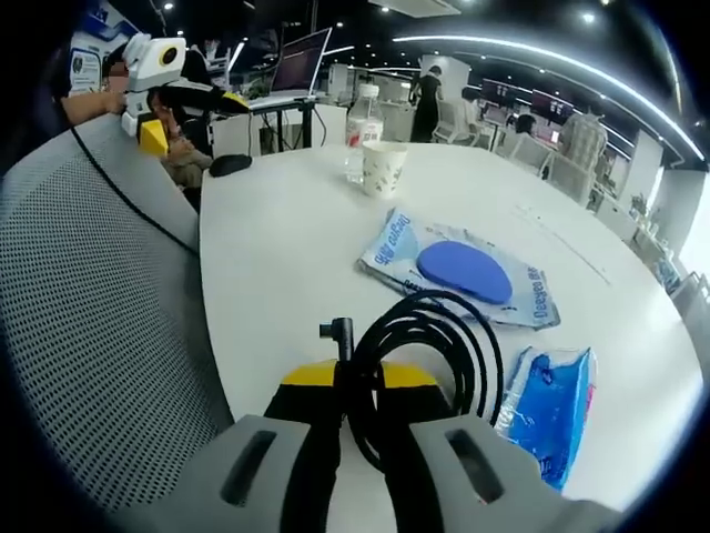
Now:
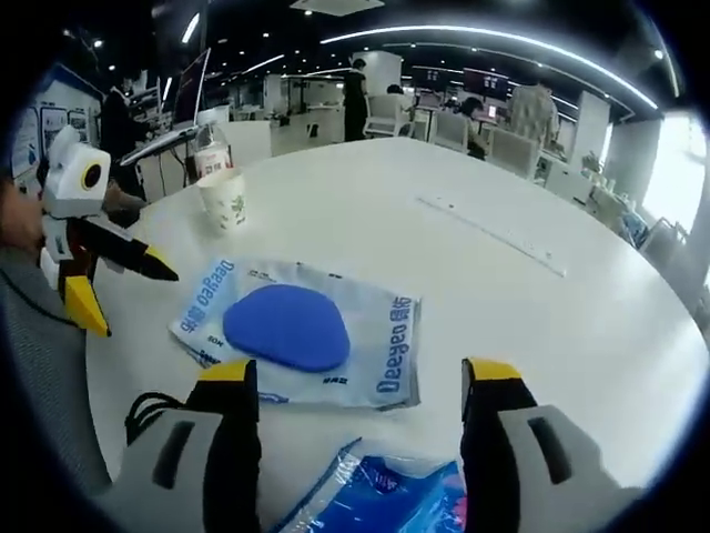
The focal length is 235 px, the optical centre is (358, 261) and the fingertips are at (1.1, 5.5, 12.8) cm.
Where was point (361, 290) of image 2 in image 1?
[507, 257]
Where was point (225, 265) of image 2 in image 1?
[403, 219]
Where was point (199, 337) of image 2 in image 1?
[397, 269]
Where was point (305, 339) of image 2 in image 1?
[485, 280]
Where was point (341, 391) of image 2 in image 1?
[514, 315]
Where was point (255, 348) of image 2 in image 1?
[448, 281]
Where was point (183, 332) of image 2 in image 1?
[378, 264]
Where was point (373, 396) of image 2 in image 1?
[533, 319]
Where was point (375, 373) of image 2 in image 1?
[530, 307]
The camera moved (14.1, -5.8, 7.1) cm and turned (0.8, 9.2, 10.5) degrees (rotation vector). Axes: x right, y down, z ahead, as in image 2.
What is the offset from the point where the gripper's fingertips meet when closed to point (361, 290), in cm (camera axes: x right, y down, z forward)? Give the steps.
Same point in image 1: (507, 257)
Lens distortion: too large to triangulate
Depth ≈ 21.1 cm
Right of the camera = (x - centre x) * depth / focal length = (361 - 358) * 21.1 / 235 = 0.3 cm
Down from the camera = (y - centre y) * depth / focal length = (290 - 261) * 21.1 / 235 = 2.6 cm
From the fingertips = (right, down, depth) - fingertips = (0.3, 2.6, 21.1) - (1.1, 5.5, 12.8) = (-0.8, -2.9, 8.3) cm
Would the fingertips close on that exact spot? no
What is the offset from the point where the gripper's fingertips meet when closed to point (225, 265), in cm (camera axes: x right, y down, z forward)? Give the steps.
Same point in image 1: (403, 219)
Lens distortion: too large to triangulate
Depth ≈ 22.1 cm
Right of the camera ≈ -14.2 cm
Down from the camera ≈ 0.4 cm
From the fingertips = (right, down, depth) - fingertips = (-14.2, 0.4, 22.1) - (1.1, 5.5, 12.8) = (-15.3, -5.1, 9.3) cm
Would the fingertips close on that exact spot? no
